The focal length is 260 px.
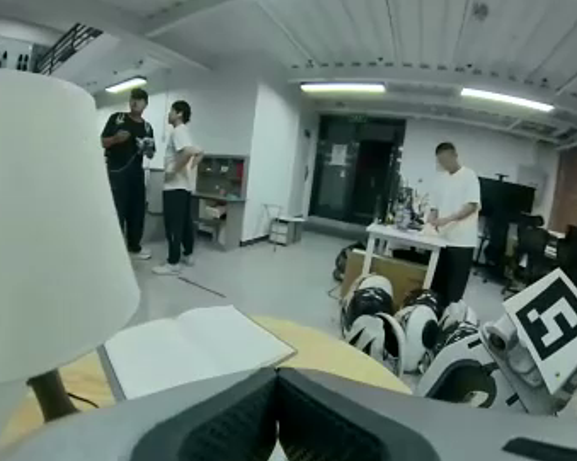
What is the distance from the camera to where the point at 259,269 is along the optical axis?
2.974m

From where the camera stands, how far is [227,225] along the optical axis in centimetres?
346.3

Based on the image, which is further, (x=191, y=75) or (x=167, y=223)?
(x=191, y=75)

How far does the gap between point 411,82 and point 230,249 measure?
3514 millimetres

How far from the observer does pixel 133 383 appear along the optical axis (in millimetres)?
300

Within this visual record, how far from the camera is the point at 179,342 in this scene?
16.27 inches

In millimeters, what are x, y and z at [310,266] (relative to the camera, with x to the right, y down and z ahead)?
(292, 469, 3341)

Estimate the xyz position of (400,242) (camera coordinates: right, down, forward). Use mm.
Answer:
(880, 88, 1933)

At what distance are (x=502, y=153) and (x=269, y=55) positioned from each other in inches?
173.63

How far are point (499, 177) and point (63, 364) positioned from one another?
5.711 m

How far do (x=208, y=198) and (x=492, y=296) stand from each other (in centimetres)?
422.3

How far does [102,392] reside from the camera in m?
0.276

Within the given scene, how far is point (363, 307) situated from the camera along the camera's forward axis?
5.411ft

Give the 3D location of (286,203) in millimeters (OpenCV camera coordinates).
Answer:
(-29, -501, 4686)

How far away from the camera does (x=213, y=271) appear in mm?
2709

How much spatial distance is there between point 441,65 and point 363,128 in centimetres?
209.8

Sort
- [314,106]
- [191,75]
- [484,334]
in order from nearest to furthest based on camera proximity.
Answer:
[484,334] < [191,75] < [314,106]

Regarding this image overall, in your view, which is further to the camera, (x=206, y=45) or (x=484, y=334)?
(x=206, y=45)

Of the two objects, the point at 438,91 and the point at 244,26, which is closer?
the point at 244,26

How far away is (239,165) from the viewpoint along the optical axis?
3.589 meters

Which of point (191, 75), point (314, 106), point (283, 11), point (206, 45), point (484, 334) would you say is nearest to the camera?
point (484, 334)

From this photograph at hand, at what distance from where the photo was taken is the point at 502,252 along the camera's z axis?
13.175ft

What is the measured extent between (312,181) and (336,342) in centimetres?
511.7
